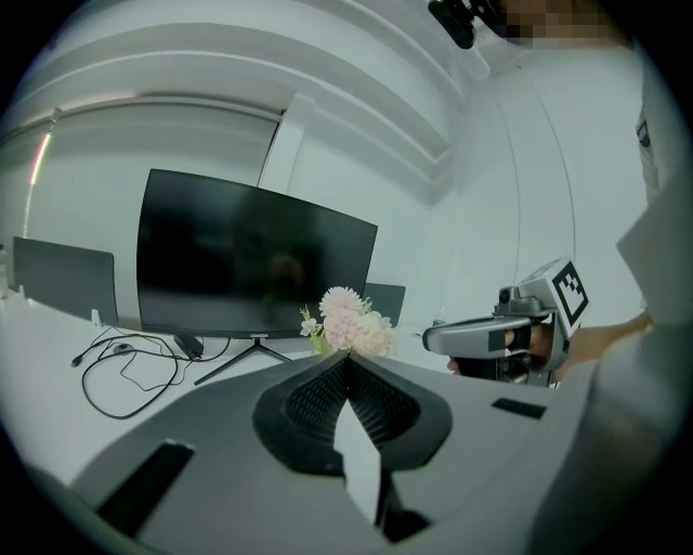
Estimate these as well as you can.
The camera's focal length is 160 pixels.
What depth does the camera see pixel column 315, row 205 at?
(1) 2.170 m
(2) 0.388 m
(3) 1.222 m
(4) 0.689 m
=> (2)
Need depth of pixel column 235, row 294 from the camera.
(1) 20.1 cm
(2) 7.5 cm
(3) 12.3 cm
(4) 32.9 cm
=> (4)
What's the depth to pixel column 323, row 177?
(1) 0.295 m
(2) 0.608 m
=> (2)
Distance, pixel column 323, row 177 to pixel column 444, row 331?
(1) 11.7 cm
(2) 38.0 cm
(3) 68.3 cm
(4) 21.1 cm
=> (3)
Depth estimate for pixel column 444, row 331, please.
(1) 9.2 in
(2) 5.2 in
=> (2)
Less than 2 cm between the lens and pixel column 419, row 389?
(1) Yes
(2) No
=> (2)
